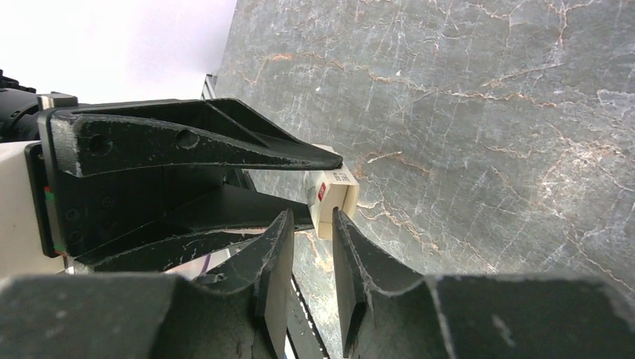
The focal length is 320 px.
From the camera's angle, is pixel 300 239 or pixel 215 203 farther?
pixel 300 239

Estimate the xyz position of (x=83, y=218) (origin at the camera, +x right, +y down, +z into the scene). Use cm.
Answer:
(-9.5, 1.5, 13.2)

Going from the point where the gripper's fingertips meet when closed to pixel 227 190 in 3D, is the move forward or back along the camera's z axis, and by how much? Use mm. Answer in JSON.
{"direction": "forward", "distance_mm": 59}

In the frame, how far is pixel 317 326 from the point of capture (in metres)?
0.282

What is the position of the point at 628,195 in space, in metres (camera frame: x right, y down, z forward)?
(0.117, 0.006, 0.120)

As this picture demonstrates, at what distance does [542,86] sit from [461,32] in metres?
0.060

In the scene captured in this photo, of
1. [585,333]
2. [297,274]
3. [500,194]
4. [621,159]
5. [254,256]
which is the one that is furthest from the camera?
[297,274]

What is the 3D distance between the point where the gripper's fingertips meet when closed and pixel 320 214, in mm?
10

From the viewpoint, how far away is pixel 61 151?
0.379 feet

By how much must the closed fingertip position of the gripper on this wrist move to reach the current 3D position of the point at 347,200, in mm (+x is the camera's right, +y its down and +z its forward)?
(17, -7, 11)

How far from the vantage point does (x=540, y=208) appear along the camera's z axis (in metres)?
0.144

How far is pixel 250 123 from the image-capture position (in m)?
0.189

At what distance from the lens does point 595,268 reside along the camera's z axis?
4.98 inches

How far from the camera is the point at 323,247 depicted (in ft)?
0.933

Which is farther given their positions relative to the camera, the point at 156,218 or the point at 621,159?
the point at 156,218

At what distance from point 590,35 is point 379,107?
125 mm

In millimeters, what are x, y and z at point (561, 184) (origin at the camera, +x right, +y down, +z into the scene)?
(106, 2, 138)

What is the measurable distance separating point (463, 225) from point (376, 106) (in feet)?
0.359

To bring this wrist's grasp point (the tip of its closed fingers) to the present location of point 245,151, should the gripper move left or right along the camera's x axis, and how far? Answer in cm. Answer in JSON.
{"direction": "left", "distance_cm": 3.1}

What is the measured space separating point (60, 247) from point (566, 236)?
0.211 metres

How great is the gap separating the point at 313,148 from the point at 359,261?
0.335 ft

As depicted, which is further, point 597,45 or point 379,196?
point 379,196

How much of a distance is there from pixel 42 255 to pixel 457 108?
0.699 feet

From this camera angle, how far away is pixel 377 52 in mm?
246

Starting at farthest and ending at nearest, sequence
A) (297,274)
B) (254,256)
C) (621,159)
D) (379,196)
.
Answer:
1. (297,274)
2. (379,196)
3. (621,159)
4. (254,256)

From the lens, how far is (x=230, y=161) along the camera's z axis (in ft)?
0.494

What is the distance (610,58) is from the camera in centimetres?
12.8
